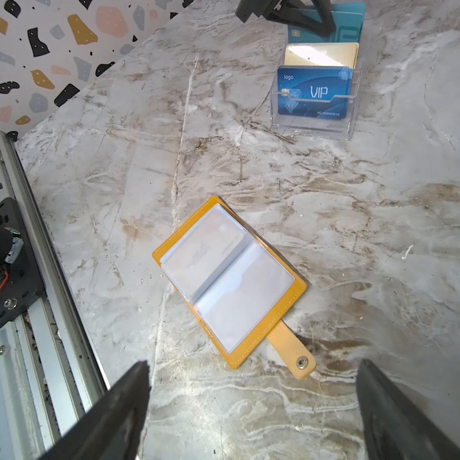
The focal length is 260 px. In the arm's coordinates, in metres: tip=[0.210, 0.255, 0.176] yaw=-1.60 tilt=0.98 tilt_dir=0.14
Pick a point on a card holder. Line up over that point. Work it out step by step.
Card holder: pixel (239, 288)
Where the gripper would land: (290, 375)
Error right in the image ≈ -0.049 m
Error up in the image ≈ 0.075 m
Image right, in the arm's axes = (cos(yaw), sin(yaw)) = (cos(-1.60), sin(-1.60)) = (-0.029, -1.000)
Image up, in the arm's axes = (-sin(yaw), cos(yaw)) = (1.000, -0.029)
Move = error right × image right + error up × image up = -0.049 × (-0.029, -1.000) + 0.075 × (1.000, -0.029) = (0.076, 0.047) m
New position = tip + move = (0.210, 0.255) + (0.076, 0.047) = (0.286, 0.302) m
Distance to move = √(0.076² + 0.047²) = 0.089 m
Lined up before the move (within 0.02 m)? 0.089 ≥ 0.02, so no
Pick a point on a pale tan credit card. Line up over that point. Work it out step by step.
Pale tan credit card: pixel (321, 55)
Where the gripper would land: (290, 375)
Error right in the image ≈ 0.065 m
Error up in the image ≈ 0.319 m
Image right, in the arm's axes = (cos(yaw), sin(yaw)) = (cos(-1.60), sin(-1.60)) = (-0.029, -1.000)
Image up, in the arm's axes = (-sin(yaw), cos(yaw)) = (1.000, -0.029)
Move = error right × image right + error up × image up = 0.065 × (-0.029, -1.000) + 0.319 × (1.000, -0.029) = (0.317, -0.074) m
New position = tip + move = (0.210, 0.255) + (0.317, -0.074) = (0.527, 0.181) m
Distance to move = √(0.317² + (-0.074)²) = 0.326 m
Lined up before the move (within 0.02 m)? 0.326 ≥ 0.02, so no
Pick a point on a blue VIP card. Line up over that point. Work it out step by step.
Blue VIP card: pixel (310, 87)
Where the gripper would land: (290, 375)
Error right in the image ≈ 0.049 m
Error up in the image ≈ 0.291 m
Image right, in the arm's axes = (cos(yaw), sin(yaw)) = (cos(-1.60), sin(-1.60)) = (-0.029, -1.000)
Image up, in the arm's axes = (-sin(yaw), cos(yaw)) = (1.000, -0.029)
Move = error right × image right + error up × image up = 0.049 × (-0.029, -1.000) + 0.291 × (1.000, -0.029) = (0.290, -0.057) m
New position = tip + move = (0.210, 0.255) + (0.290, -0.057) = (0.500, 0.198) m
Distance to move = √(0.290² + (-0.057)²) = 0.296 m
Lined up before the move (within 0.02 m)? 0.296 ≥ 0.02, so no
